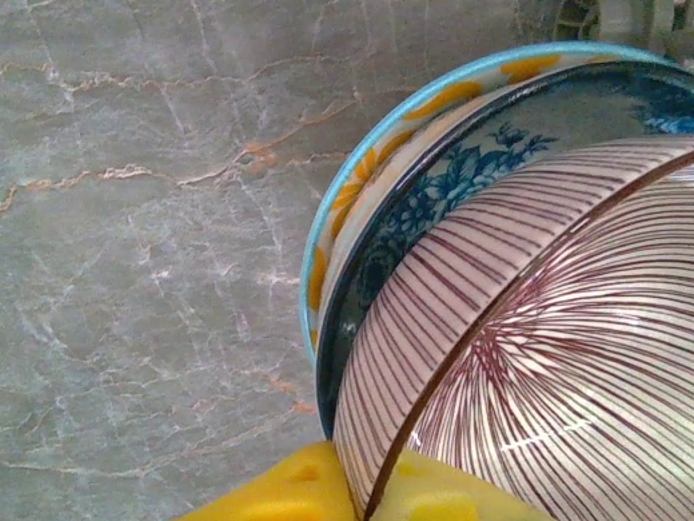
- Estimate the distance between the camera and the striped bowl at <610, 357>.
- Measured from the camera, the striped bowl at <610, 357> is 13.4 cm away.
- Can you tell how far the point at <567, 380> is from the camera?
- The camera sees the point at <567, 380> at a depth of 13.7 cm.
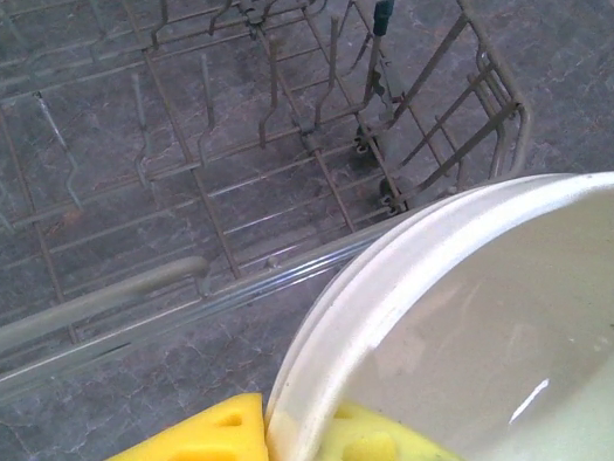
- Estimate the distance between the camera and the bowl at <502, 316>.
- Measured from the camera, the bowl at <502, 316> is 12.0 cm away.
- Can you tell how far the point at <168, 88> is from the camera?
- The camera sees the point at <168, 88> at a depth of 37.6 cm.
